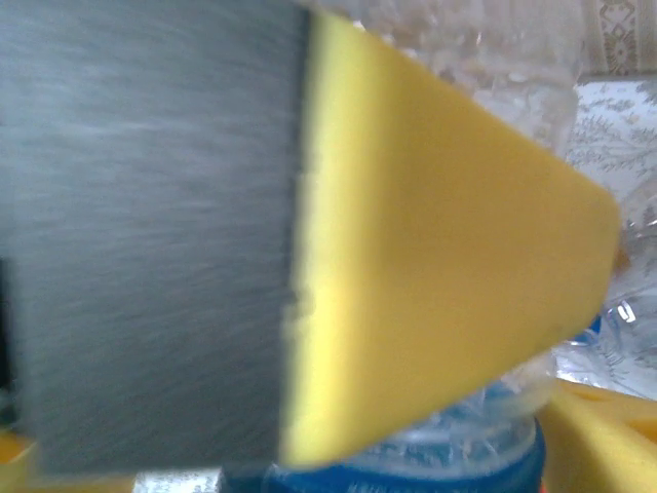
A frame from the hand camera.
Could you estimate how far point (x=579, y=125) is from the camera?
About 410 mm
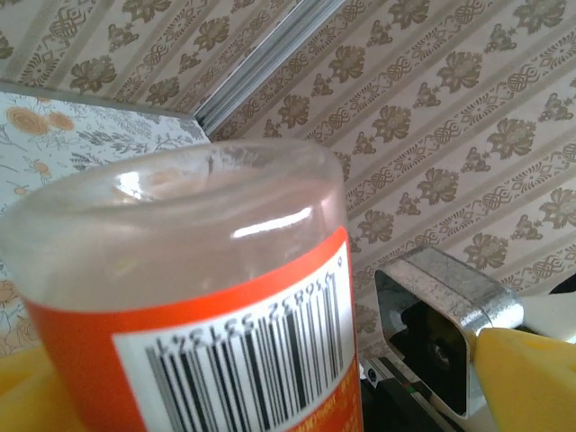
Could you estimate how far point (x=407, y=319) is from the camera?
About 121 mm
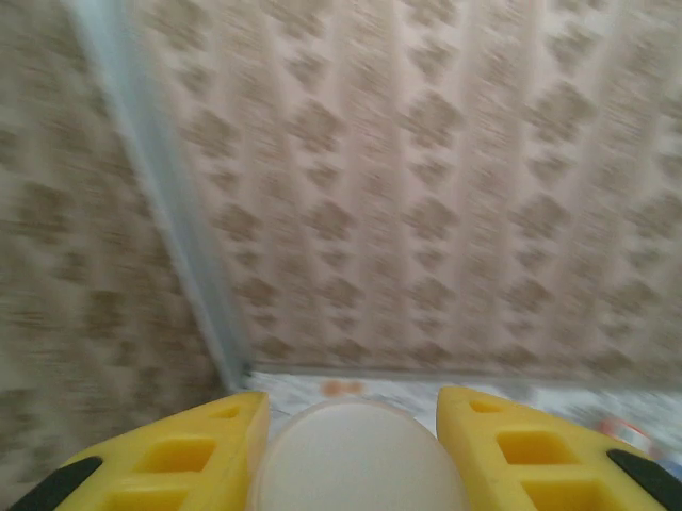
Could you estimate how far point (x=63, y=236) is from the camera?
About 430 mm
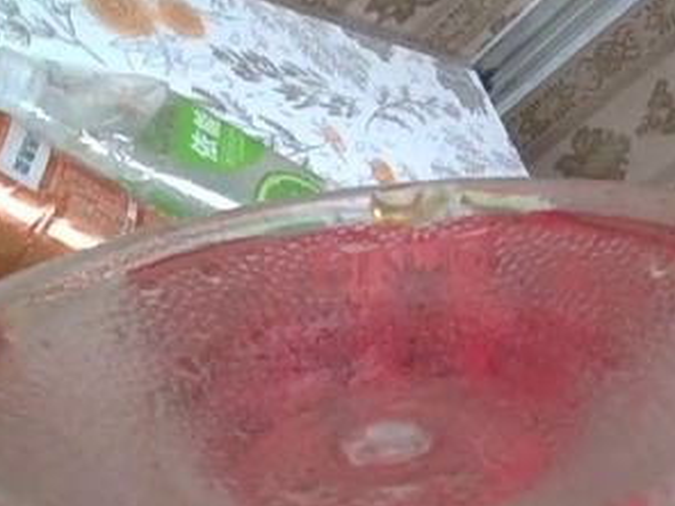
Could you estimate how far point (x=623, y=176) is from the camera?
About 717 mm
